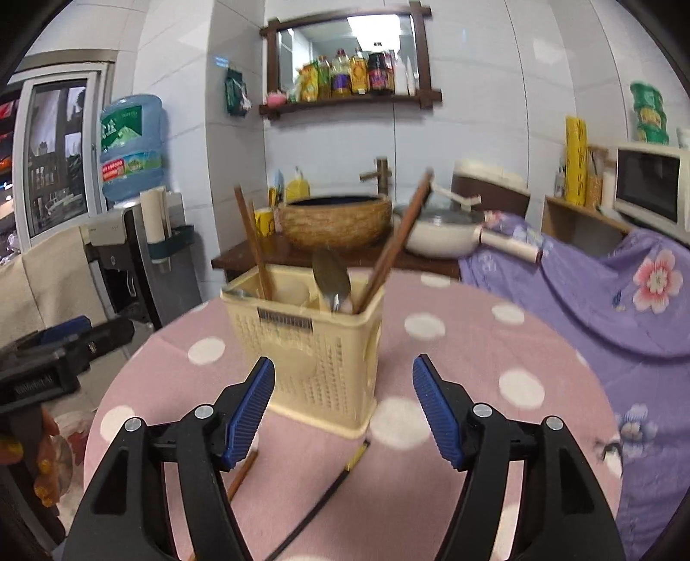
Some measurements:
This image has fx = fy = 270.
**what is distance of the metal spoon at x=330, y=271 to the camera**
8.8 inches.

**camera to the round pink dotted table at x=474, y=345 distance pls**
14.7 inches.

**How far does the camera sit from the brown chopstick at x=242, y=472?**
8.1 inches.

